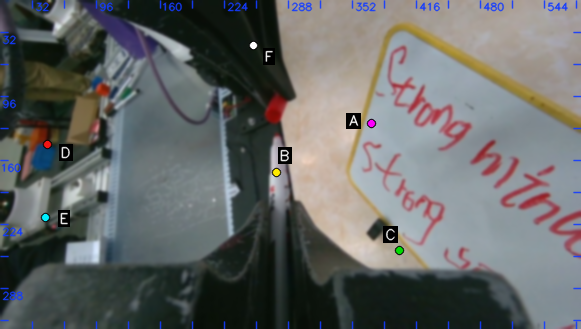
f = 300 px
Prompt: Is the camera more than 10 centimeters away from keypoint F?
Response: Yep.

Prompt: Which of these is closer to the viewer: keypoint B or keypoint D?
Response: Keypoint B.

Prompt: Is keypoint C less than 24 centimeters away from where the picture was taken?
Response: Nope.

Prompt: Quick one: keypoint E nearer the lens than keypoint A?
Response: Nope.

